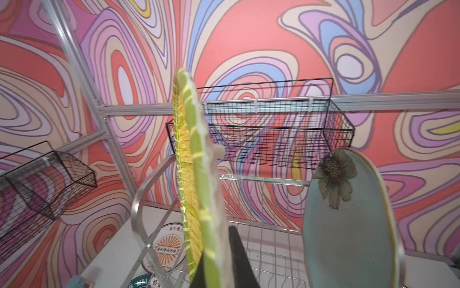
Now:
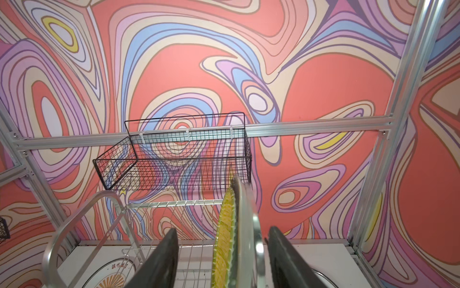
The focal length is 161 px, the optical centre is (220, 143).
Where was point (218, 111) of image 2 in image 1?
[293, 79]
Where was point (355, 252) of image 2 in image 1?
out of view
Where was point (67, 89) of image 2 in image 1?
[138, 57]
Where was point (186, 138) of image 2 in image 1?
[253, 109]
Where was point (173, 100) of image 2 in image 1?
[240, 66]
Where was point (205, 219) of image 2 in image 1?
[257, 199]
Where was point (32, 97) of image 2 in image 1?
[111, 67]
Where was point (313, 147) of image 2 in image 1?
[425, 130]
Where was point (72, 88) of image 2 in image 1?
[143, 56]
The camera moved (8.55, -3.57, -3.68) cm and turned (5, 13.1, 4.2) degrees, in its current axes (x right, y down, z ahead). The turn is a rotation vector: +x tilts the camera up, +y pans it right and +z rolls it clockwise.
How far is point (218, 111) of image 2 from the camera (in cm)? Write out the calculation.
Same point in image 1: (293, 79)
Lens distortion: small
With the camera's turn undone = (293, 79) rotated by (-5, -13.1, -4.2) degrees = (247, 95)
Disparity in x = 247 - 218 = 29 px
Pixels from centre = 247 - 220 = 27 px
Depth = (focal length * move right - pixels from centre * move ahead) / disparity = (161 * 8.55 - 27 * (-3.68)) / 29 = (1376.55 - (-99.36)) / 29 = 1475.91 / 29 = 50.9 cm
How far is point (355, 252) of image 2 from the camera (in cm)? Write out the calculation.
Same point in image 1: out of view, so can't triangulate
Depth by eye ≈ 60.1 cm
